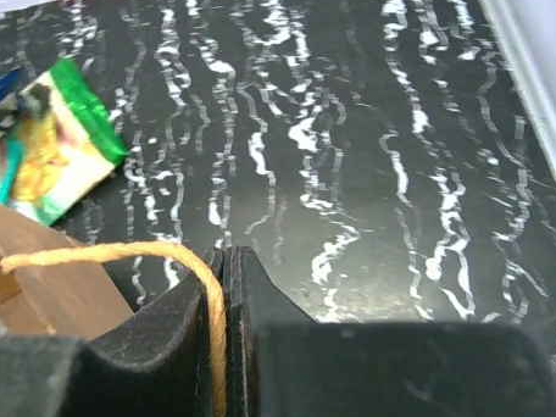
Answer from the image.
How far from the camera would you say point <224, 149> is?
(a) 91 cm
(b) 53 cm
(b) 53 cm
How far off is point <438, 49> from whoever took this picture?
(a) 55 cm
(b) 37 cm
(a) 55 cm
What's the z-distance of point <506, 301> from the camera?
(a) 22 cm
(b) 45 cm
(b) 45 cm
